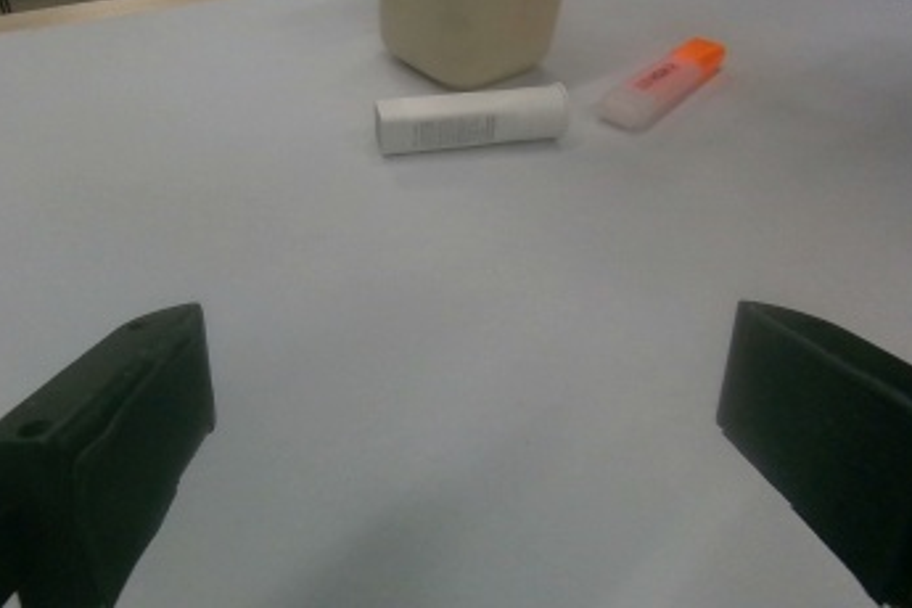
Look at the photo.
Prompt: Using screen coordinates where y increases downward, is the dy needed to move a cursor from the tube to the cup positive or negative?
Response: negative

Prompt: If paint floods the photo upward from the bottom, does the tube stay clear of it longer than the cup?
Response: no

